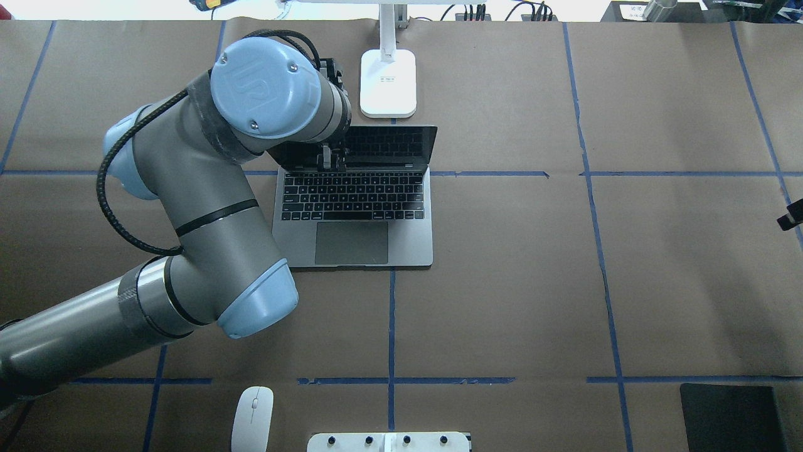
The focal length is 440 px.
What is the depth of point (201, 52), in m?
1.00
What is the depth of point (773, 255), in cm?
84.7
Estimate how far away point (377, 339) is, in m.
0.78
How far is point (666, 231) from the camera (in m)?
0.86
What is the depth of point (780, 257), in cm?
84.5
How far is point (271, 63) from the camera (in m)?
0.33
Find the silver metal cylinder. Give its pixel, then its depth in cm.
(656, 10), 107.6 cm
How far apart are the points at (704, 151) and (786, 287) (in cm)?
30.3
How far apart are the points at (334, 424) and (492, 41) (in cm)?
87.5
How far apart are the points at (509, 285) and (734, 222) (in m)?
0.47
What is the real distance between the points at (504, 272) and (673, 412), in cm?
36.1
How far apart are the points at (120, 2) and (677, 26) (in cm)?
143.9
